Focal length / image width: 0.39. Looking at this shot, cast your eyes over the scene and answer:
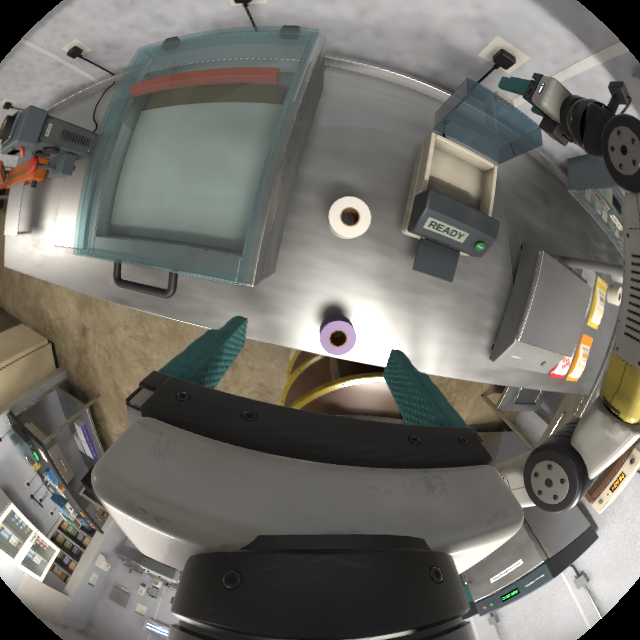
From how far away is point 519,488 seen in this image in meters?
0.21

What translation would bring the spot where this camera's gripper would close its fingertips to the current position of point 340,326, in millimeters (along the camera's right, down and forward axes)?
(43, -8, 311)

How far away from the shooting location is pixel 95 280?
0.51 meters

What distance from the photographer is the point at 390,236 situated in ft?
1.63

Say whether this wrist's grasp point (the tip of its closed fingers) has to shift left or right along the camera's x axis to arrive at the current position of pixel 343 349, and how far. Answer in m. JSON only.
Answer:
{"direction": "right", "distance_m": 0.050}

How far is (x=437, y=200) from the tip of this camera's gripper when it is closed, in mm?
353

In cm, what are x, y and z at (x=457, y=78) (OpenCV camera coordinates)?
(31.1, -54.7, 30.2)

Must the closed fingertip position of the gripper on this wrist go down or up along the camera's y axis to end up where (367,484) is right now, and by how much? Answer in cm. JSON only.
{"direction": "down", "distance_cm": 1.6}

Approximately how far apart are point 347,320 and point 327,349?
7.4cm

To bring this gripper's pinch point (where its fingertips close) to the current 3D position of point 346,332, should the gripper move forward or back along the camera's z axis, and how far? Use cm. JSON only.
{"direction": "forward", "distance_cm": 31.5}

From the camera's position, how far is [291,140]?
29.4 cm

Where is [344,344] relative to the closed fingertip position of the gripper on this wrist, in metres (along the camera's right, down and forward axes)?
(0.052, 0.029, 0.323)

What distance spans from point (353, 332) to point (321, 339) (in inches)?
2.63

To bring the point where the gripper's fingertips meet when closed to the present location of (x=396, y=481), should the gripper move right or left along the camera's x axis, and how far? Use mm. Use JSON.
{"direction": "right", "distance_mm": 20}

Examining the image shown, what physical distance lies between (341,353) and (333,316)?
0.264 ft

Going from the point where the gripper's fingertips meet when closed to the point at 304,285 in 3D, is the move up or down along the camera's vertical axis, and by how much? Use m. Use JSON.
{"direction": "up", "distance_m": 0.095}

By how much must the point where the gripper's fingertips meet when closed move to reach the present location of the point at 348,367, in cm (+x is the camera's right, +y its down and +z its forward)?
(9.9, 14.1, 64.5)

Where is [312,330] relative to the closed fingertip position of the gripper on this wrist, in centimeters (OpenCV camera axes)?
(-1.5, 0.2, 36.8)

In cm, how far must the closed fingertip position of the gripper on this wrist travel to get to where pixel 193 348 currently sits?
9.6

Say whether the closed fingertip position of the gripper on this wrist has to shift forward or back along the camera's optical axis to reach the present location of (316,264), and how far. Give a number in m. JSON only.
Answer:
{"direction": "forward", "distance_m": 0.328}
